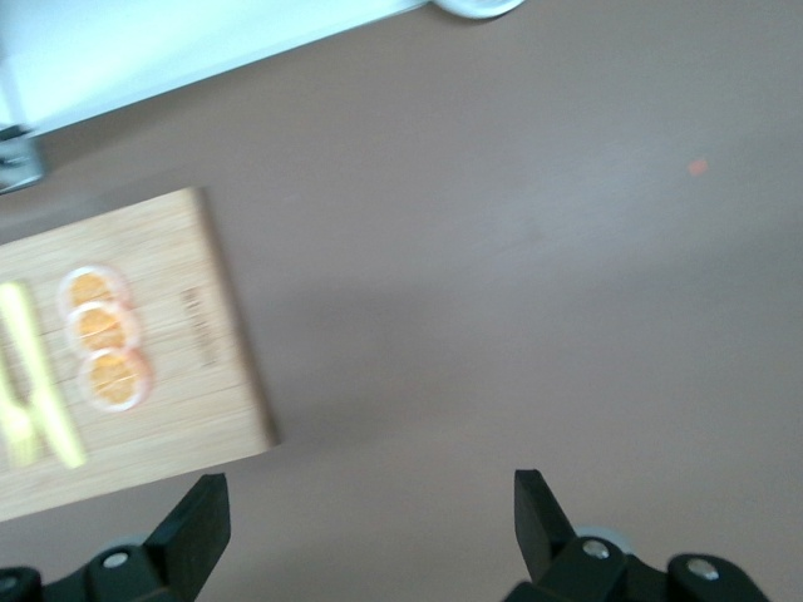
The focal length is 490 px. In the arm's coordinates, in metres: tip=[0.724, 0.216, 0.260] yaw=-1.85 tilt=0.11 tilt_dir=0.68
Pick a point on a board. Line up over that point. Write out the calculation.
Board: pixel (202, 419)
Where the gripper would land: (415, 354)
Offset right in the picture ≈ -0.185 m
Offset up in the picture ≈ -0.054 m
Picture right, in the arm's axes = (cos(yaw), sin(yaw)) = (cos(-1.85), sin(-1.85)) = (-0.276, -0.961)
Picture up, in the arm's axes = (-sin(yaw), cos(yaw)) = (0.961, -0.276)
Move = offset right × picture right + offset up × picture up = -0.185 × (-0.276, -0.961) + (-0.054) × (0.961, -0.276) = (-0.001, 0.193) m
Target = tip + move = (0.724, 0.216) + (-0.001, 0.193) = (0.723, 0.409) m
Distance to move = √((-0.001)² + 0.193²) = 0.193 m
Lined up to begin with (within 0.02 m)? 0.193 ≥ 0.02, so no
